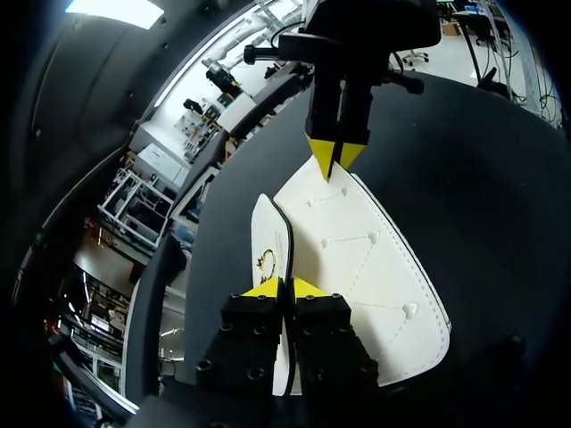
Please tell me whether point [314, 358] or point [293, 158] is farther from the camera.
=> That's point [293, 158].
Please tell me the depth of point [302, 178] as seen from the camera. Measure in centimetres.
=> Around 19.0 cm.
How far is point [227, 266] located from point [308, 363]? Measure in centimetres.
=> That's roughly 29.4 cm.
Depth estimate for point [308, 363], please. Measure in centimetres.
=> The camera is 4.9 cm from point [308, 363].
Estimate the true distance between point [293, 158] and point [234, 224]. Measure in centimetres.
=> approx 18.1 cm
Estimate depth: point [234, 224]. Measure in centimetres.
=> It's 38.5 cm away.
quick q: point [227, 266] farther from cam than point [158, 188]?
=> no
